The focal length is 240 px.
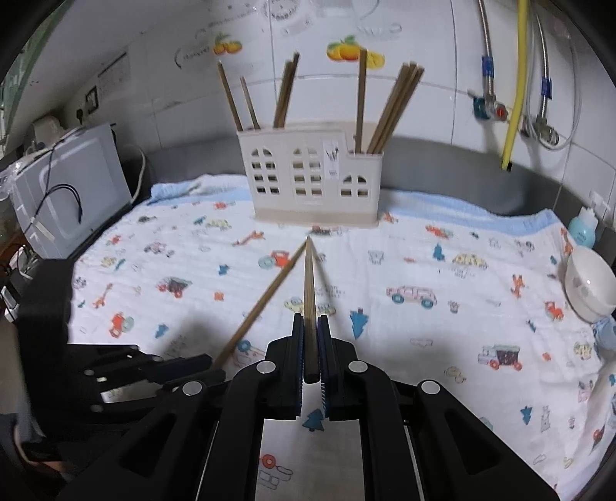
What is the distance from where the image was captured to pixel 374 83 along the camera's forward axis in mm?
310

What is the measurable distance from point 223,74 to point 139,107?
407mm

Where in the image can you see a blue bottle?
[583, 229]

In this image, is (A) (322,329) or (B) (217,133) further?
(B) (217,133)

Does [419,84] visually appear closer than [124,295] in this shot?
No

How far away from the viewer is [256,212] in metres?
0.36

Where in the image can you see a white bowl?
(589,285)

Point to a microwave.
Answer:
[62,189]

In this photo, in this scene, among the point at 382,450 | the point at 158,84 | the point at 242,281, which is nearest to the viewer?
the point at 382,450

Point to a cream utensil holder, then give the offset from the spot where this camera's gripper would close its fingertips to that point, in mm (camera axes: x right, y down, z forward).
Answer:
(312, 180), offset (5, -143, 171)

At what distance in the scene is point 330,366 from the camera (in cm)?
8.1

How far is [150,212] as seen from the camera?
0.44 meters

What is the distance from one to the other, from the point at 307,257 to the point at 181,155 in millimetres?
418

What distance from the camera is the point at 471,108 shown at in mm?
282

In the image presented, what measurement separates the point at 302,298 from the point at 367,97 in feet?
1.17

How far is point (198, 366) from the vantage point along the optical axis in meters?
0.17

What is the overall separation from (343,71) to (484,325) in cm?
43.1

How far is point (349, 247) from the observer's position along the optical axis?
0.30 meters

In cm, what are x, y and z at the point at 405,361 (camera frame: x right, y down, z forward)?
(8.4, 8.4, 17.7)

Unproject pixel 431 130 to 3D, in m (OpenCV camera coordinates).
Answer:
(0.226, -0.238, 0.338)

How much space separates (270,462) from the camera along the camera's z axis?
0.12 metres
